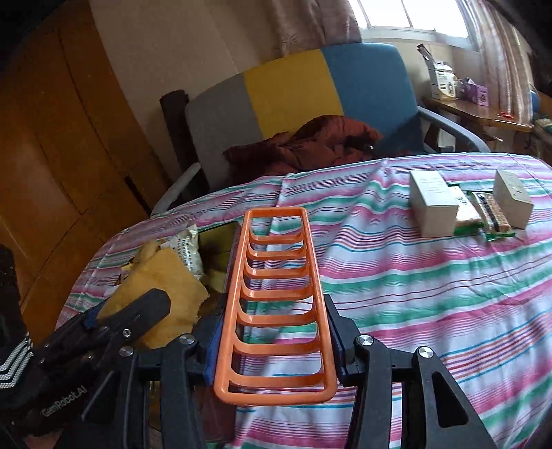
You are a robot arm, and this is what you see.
What is the true 3D distance from the striped cloth @ (x=431, y=294) to the orange plastic rack @ (x=276, y=296)?
Approx. 6.8 inches
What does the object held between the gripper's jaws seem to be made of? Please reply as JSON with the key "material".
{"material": "plastic"}
Work out how far the surface at (x=440, y=237) is from the surface at (x=441, y=155).
Approx. 11.0 inches
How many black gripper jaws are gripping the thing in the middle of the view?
Two jaws
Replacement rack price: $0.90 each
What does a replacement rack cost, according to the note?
$0.90 each
Could you tell me how far apart the surface at (x=222, y=238) and the surface at (x=315, y=368) really are?
Approx. 8.4 inches
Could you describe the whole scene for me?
A black gripper holds an orange, ladder-like rack over a table or bed-like surface covered with a colorful striped cloth. Some small boxes and packets sit on the cloth to the right, and a box with crumpled brown paper is on the left. Behind it is a chair with gray, yellow and blue sections with dark reddish-brown fabric on it, and there is a window in the background.
